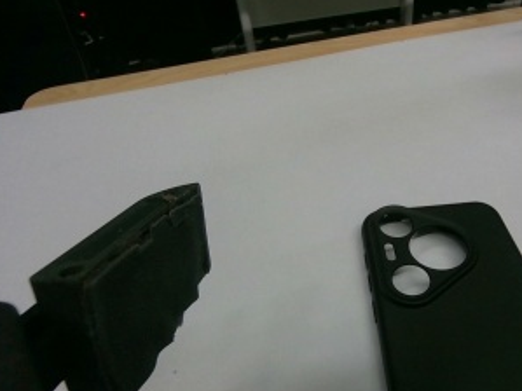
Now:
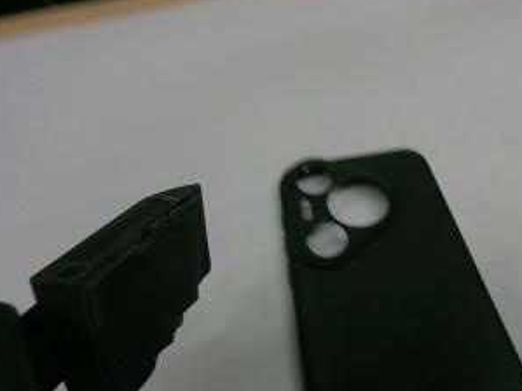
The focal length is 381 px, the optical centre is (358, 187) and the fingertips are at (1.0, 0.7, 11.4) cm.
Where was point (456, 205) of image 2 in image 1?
out of view
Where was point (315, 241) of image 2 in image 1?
[398, 280]
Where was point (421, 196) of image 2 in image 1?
[497, 246]
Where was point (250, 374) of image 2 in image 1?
out of view
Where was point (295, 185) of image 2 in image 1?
[379, 229]
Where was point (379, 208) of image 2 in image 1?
[457, 255]
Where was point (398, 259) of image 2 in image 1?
[479, 303]
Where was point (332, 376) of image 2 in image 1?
out of view
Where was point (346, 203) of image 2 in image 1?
[426, 248]
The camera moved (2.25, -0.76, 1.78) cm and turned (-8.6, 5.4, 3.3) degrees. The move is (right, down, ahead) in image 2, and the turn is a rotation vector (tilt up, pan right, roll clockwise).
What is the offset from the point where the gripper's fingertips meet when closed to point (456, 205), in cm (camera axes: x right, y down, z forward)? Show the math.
Same point in image 1: out of view, so can't triangulate
Depth ≈ 19.1 cm
Right of the camera = (x - centre x) × depth / focal length = (456 - 358) × 19.1 / 381 = 4.9 cm
Down from the camera = (y - centre y) × depth / focal length = (205 - 187) × 19.1 / 381 = 0.9 cm
Offset = (right, down, depth) - fingertips = (4.9, 0.9, 19.1) - (1.0, 0.7, 11.4) = (3.9, 0.2, 7.7) cm
Between the fingers? no
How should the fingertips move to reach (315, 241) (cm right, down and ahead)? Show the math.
Same point in image 1: (398, 280)
Lens distortion: small
With the camera's turn undone = (398, 280) rotated by (8.6, -5.4, -3.3) degrees = (365, 219)
Disparity in x = 365 - 315 = 50 px
Pixels from centre = 365 - 358 = 7 px
Depth = (focal length × move right - pixels from centre × move ahead) / disparity = (381 × 2.25 - 7 × 1.78) / 50 = (857.25 - 12.46) / 50 = 844.79 / 50 = 16.9 cm
Right of the camera = (x - centre x) × depth / focal length = (315 - 358) × 16.9 / 381 = -1.9 cm
Down from the camera = (y - centre y) × depth / focal length = (241 - 187) × 16.9 / 381 = 2.4 cm
Offset = (right, down, depth) - fingertips = (-1.9, 2.4, 16.9) - (1.0, 0.7, 11.4) = (-2.9, 1.7, 5.5) cm
Between the fingers? no
